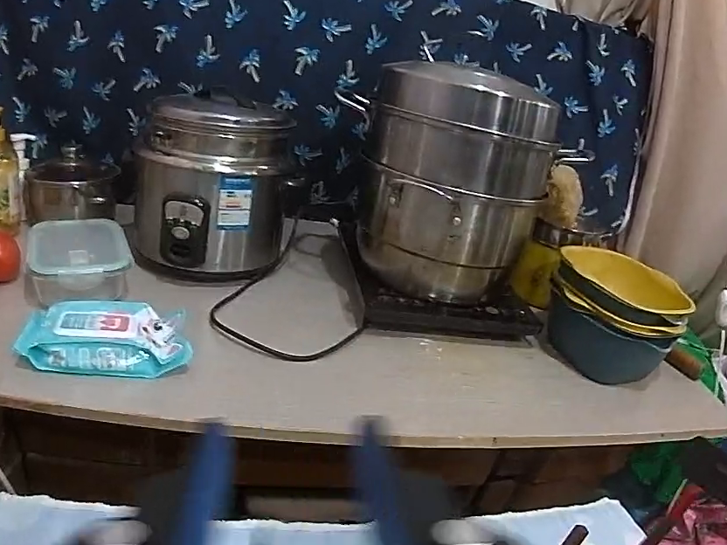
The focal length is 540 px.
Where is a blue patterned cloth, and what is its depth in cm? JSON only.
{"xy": [10, 537], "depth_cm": 36.7}
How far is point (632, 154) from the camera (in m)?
0.918
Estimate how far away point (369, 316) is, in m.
0.731
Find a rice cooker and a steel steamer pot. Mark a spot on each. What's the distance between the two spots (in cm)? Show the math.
Rice cooker: pixel (211, 196), depth: about 74.0 cm
Steel steamer pot: pixel (455, 179), depth: about 67.0 cm
Gap across the image: about 32.7 cm
Depth gap = 74.0 - 67.0 = 7.0 cm
Straight-line distance = sqrt(gap across the image^2 + depth gap^2) = sqrt(32.7^2 + 7.0^2) = 33.4 cm
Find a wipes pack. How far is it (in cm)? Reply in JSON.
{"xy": [101, 341], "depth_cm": 56.5}
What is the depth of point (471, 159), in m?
0.656
